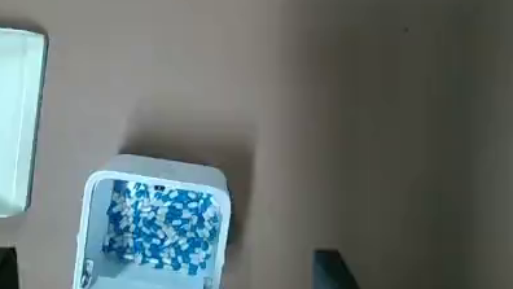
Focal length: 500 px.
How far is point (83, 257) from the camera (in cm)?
51.4
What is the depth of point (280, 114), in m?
0.617
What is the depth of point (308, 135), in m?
0.618
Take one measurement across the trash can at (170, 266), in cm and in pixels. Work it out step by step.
True span: about 14.9 cm
Edge pixels: (77, 250), (221, 275)
Span in the image = sqrt((221 - 77)^2 + (275 - 250)^2) = 146 px
